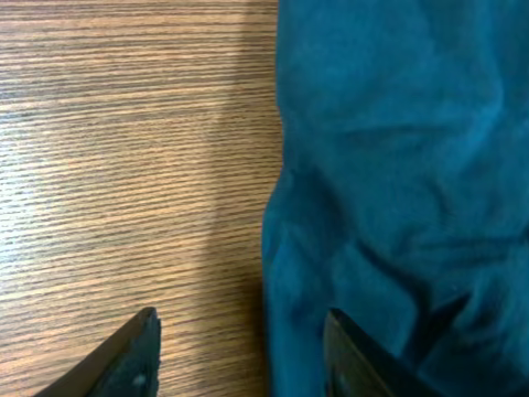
Q1. Does the hand's line of travel pass the blue cloth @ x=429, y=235 at a distance of 4 cm or less? (yes/no)
A1. No

Q2. Along the gripper's pointing direction, how far is the fingertip plane from the blue cloth?
A2. 7.6 cm

